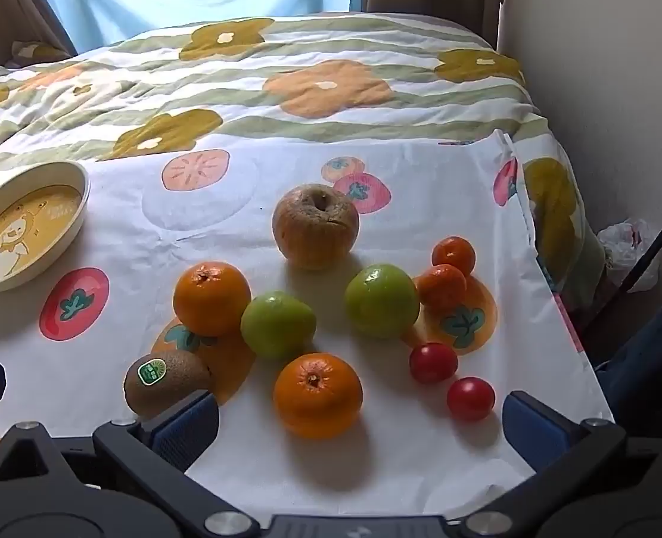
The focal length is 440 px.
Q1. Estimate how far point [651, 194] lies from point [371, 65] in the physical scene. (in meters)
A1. 0.718 metres

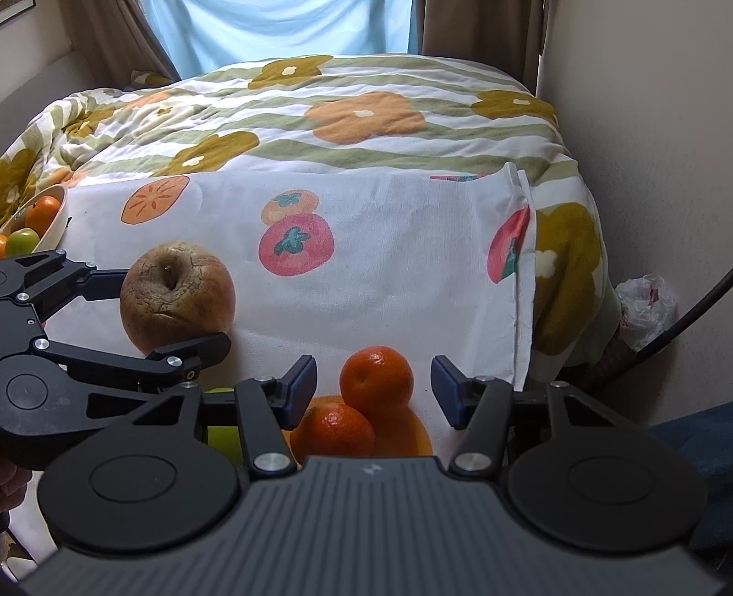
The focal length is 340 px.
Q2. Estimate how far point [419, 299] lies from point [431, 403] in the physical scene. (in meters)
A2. 0.068 metres

